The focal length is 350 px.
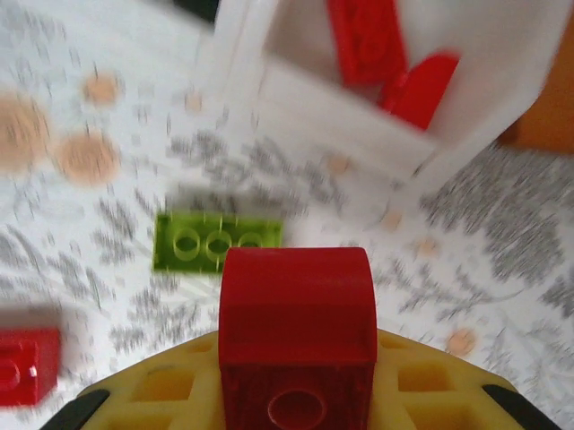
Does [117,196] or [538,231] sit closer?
[117,196]

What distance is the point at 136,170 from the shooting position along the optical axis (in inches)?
7.54

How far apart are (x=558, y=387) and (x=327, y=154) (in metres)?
0.224

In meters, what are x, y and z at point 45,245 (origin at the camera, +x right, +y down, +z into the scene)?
(-0.130, 0.016, 0.185)

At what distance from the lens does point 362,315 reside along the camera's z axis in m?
0.062

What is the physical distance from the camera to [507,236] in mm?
228

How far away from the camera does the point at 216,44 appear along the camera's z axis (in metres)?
0.149

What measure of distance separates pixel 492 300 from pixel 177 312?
0.199m

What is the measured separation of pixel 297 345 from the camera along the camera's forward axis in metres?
0.063

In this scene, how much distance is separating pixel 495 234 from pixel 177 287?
0.202 m

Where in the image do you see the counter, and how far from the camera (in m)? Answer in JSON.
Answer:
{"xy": [90, 233], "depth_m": 0.188}

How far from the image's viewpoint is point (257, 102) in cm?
16.7

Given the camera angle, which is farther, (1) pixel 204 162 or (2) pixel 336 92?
(1) pixel 204 162

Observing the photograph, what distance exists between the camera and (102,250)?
18.9 cm

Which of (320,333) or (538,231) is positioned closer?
(320,333)

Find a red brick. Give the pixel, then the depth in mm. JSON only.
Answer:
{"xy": [297, 309], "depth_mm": 62}

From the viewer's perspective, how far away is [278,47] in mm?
198

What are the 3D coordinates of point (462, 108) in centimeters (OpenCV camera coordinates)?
(8.6, -5.3, 17.4)

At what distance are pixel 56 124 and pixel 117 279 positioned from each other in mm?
89
